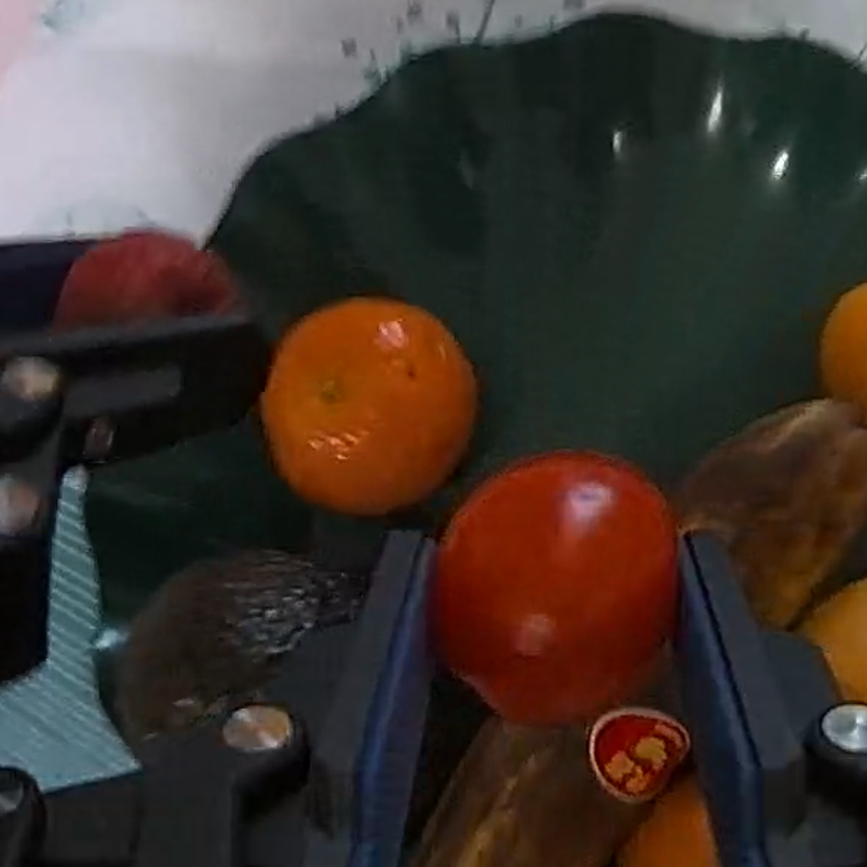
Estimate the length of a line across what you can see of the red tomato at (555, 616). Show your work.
Actual size ~ 3.6 cm
Endpoints: (555, 453), (555, 727)
Size in pixels = 727 - 453 = 274 px
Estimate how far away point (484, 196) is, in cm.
21.4
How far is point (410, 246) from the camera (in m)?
0.214
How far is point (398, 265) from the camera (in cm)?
21.4
